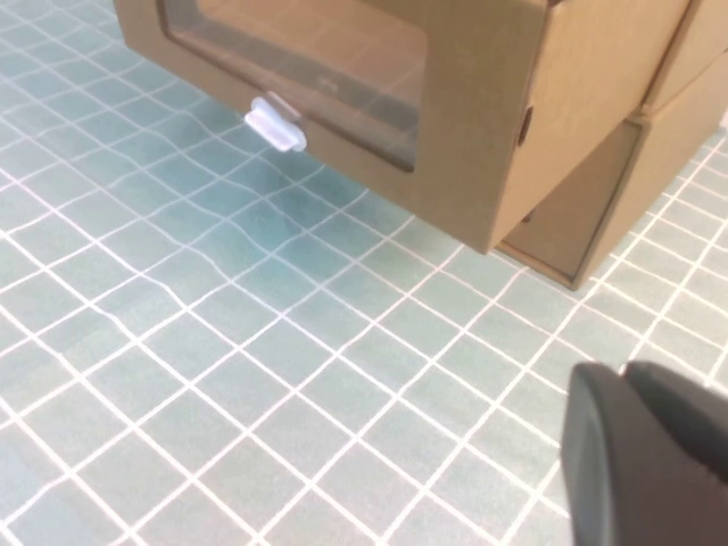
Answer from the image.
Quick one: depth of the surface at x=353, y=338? 451 mm
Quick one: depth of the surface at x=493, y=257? 528 mm
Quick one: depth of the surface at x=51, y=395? 396 mm
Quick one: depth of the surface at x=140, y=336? 435 mm
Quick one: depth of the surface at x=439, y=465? 387 mm
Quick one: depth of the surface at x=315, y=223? 535 mm
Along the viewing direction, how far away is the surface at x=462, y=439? 402 mm
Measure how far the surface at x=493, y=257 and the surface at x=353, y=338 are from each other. 143 mm
